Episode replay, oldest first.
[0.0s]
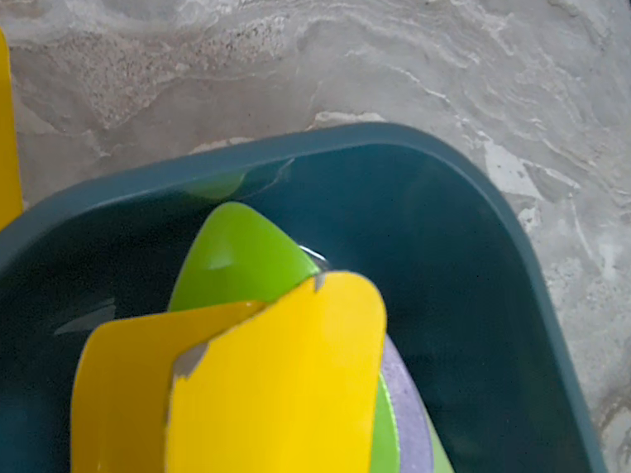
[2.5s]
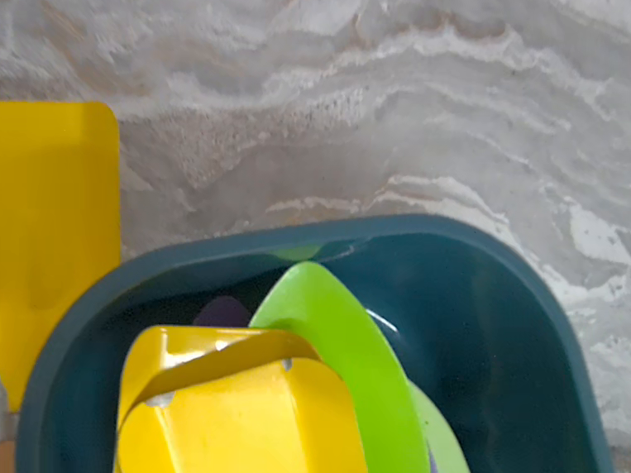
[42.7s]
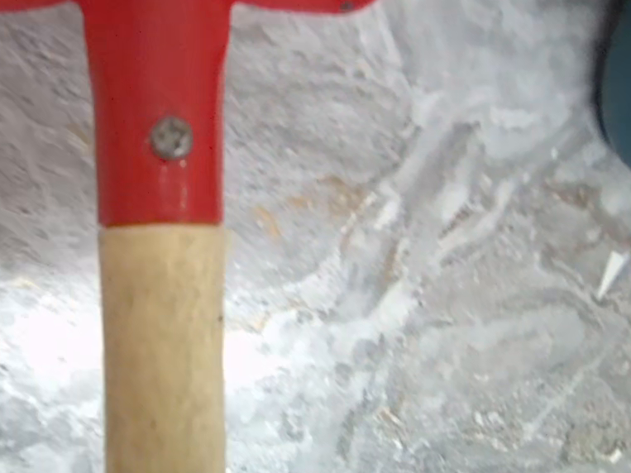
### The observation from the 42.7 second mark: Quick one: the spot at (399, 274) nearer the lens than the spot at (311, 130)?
No.

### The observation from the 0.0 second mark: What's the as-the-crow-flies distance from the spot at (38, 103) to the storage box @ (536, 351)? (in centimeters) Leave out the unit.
16.0

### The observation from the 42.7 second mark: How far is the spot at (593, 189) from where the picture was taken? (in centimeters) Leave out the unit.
22.8

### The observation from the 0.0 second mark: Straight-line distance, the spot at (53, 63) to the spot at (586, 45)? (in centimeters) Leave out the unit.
27.1

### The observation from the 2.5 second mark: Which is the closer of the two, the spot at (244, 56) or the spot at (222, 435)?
spot at (222, 435)

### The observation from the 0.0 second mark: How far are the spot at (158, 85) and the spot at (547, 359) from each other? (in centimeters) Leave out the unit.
14.0

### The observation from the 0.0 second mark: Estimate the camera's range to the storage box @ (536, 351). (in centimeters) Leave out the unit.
17.4

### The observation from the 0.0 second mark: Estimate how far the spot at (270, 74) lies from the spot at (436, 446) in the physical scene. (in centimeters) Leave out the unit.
13.3

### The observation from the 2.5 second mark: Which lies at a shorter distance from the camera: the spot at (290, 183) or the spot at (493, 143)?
spot at (290, 183)

